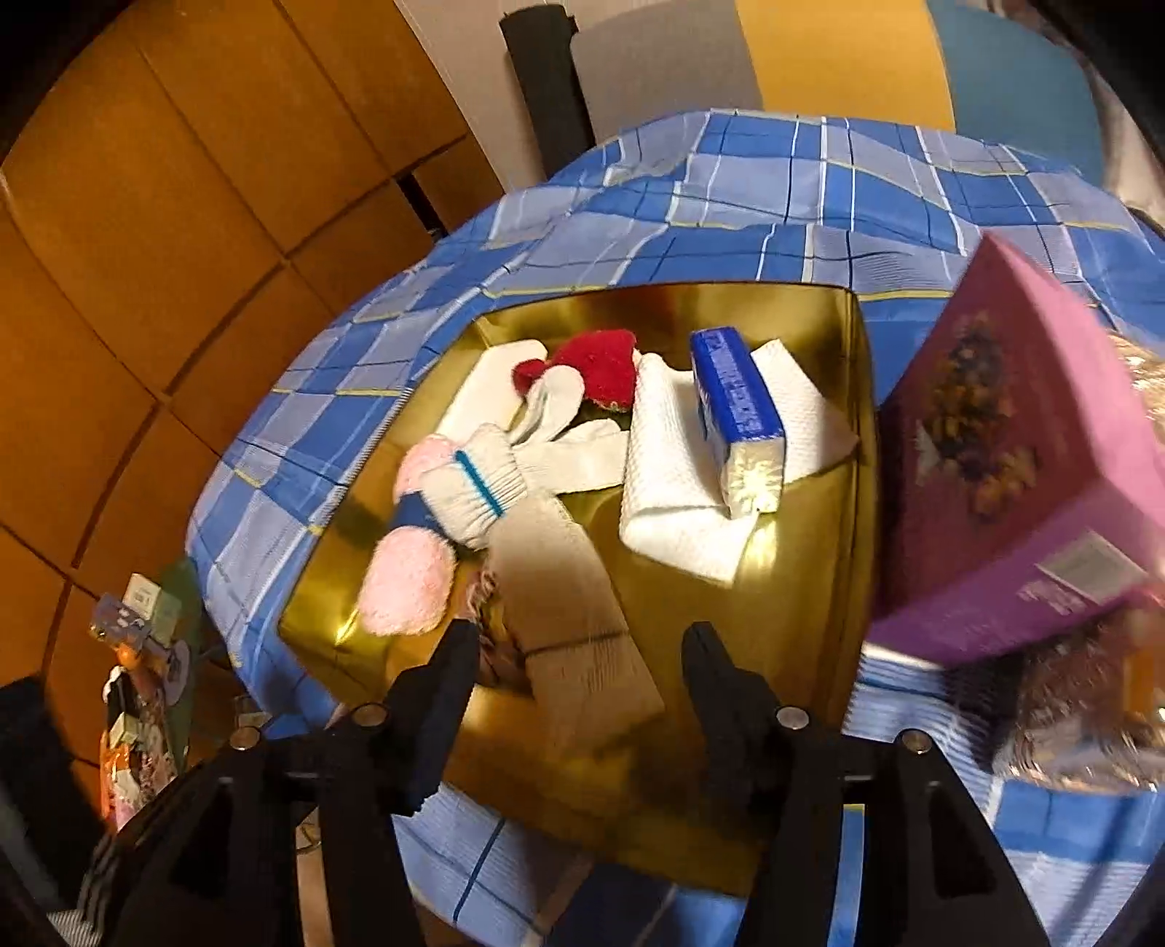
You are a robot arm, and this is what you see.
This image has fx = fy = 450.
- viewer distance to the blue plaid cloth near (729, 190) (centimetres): 40.6
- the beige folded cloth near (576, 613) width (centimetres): 4.8
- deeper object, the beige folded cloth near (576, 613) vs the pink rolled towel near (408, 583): pink rolled towel
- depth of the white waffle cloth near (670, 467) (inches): 8.1
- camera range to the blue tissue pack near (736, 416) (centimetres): 16.0
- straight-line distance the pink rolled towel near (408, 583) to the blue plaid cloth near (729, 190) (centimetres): 52.4
